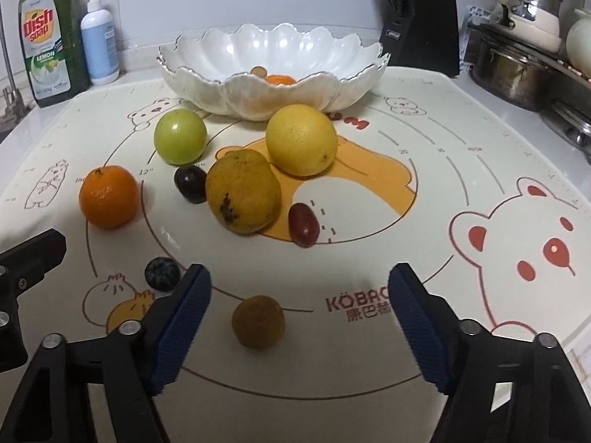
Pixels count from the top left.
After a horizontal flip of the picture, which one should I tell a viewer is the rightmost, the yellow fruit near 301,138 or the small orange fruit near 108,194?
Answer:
the small orange fruit
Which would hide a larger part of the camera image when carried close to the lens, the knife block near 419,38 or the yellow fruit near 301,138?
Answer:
the knife block
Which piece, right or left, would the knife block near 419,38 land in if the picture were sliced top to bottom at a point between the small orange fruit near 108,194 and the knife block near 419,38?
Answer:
right
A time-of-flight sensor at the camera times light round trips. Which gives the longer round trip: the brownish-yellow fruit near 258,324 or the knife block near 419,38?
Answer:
the knife block
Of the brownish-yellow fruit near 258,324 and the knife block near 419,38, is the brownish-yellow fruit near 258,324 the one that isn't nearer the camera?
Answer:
no
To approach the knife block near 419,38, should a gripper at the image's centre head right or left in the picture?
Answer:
right
